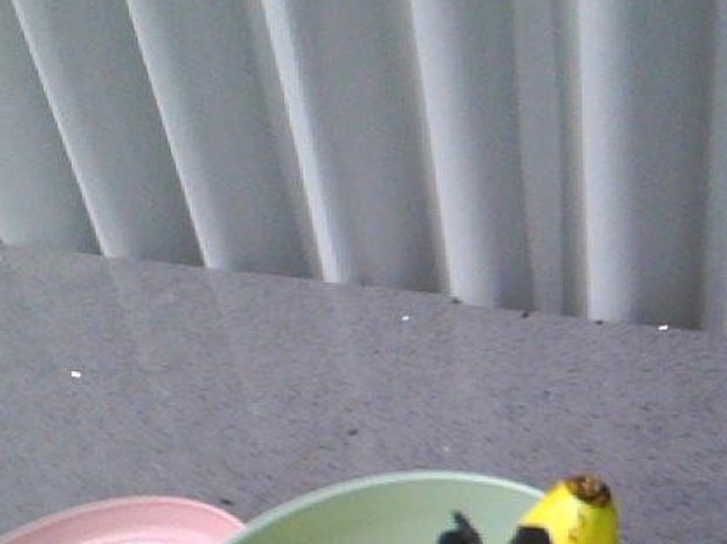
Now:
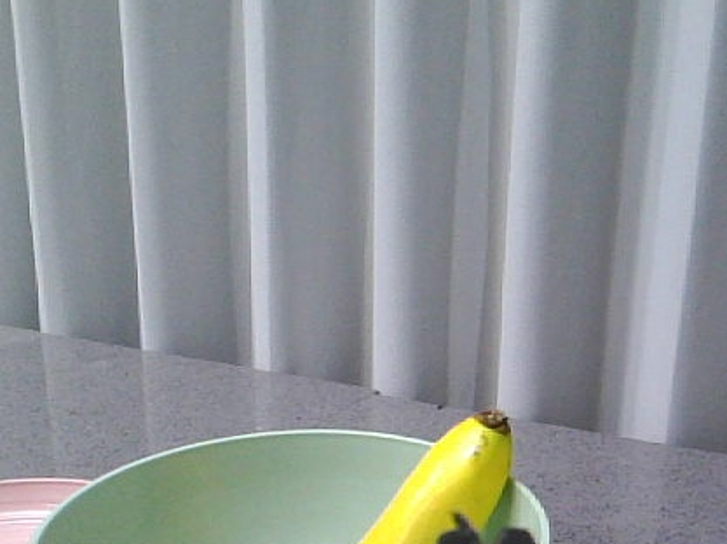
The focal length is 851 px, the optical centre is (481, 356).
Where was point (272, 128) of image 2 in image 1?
[292, 14]
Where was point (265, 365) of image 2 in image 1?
[334, 276]
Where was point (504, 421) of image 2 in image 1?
[601, 487]
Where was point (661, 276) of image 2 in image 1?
out of view
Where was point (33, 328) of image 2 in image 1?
[95, 252]
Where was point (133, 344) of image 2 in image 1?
[196, 261]
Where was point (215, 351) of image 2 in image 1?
[280, 259]
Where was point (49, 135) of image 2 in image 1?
[58, 45]
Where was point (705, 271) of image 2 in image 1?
out of view
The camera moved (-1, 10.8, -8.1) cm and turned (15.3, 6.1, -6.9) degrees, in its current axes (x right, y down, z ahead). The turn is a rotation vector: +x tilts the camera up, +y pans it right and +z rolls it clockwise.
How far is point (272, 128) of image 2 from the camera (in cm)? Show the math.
Match in image 1: (292, 14)
Lens distortion: small
With the camera's turn undone = (292, 14) rotated by (-15.3, -6.1, 6.9) degrees = (239, 228)
Disparity in y = 228 − 128 = 100 px
Pixels from centre = 228 − 356 = -128 px
Depth = (focal length × move down − pixels from centre × move ahead) ÷ disparity = (851 × 10.8 − (-128) × (-8.1)) ÷ 100 = (9190.8 − 1036.8) ÷ 100 = 8154 ÷ 100 = 81.5 cm
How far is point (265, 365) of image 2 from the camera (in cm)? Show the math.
Match in image 1: (334, 276)
Lens distortion: small
With the camera's turn undone = (334, 276) rotated by (-15.3, -6.1, 6.9) degrees = (234, 482)
Disparity in y = 482 − 365 = 117 px
Pixels from centre = 482 − 356 = 126 px
Depth = (focal length × move down − pixels from centre × move ahead) ÷ disparity = (851 × 10.8 − 126 × (-8.1)) ÷ 117 = (9190.8 − (-1020.6)) ÷ 117 = 10211.4 ÷ 117 = 87.3 cm
